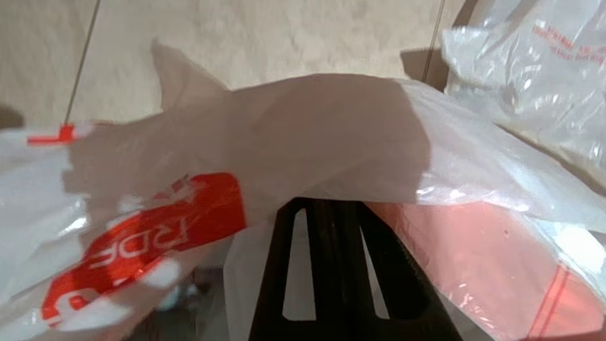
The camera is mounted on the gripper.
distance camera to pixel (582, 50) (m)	0.364
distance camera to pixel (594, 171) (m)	0.415
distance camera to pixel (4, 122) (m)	0.432
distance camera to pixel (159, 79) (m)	0.441
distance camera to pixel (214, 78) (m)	0.444
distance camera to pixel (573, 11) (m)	0.358
